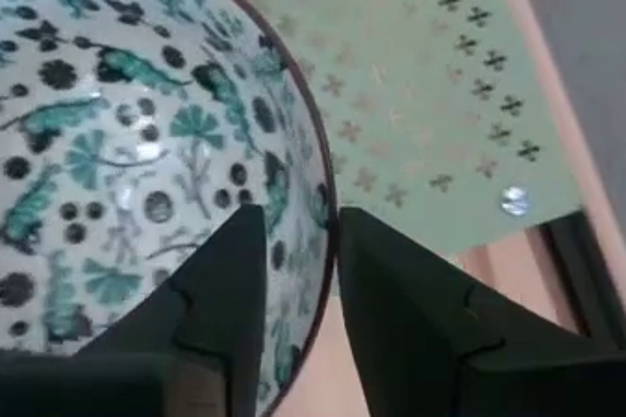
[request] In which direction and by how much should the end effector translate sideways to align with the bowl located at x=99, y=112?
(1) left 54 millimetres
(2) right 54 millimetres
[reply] 1
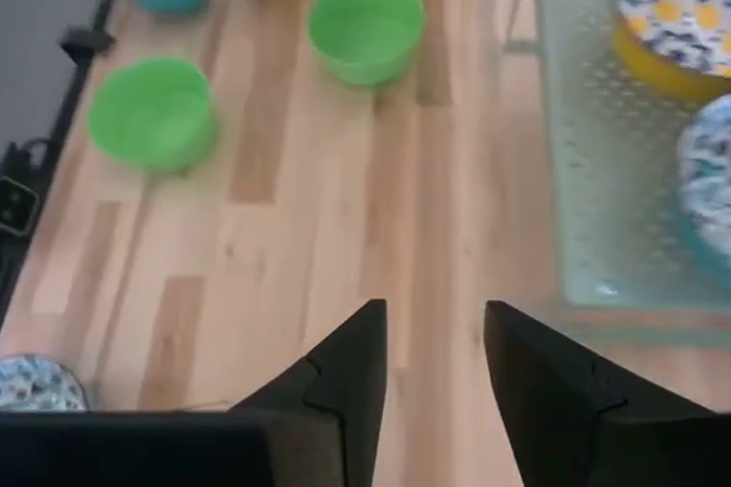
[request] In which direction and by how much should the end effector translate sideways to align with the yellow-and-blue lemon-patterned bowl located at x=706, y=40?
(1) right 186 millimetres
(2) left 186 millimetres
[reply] 1
